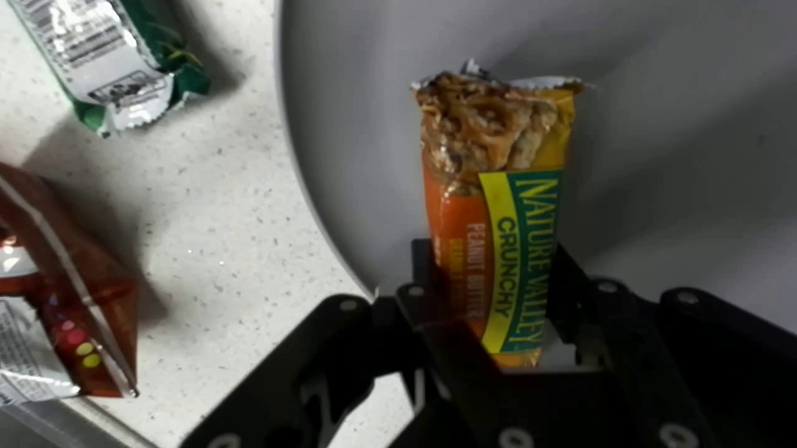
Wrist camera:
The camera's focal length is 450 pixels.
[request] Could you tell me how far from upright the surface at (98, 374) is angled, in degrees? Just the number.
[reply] 25
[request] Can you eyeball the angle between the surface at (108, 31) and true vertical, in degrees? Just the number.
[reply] 85
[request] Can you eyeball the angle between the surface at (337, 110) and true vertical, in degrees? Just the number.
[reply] 66
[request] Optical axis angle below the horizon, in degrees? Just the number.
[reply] 65
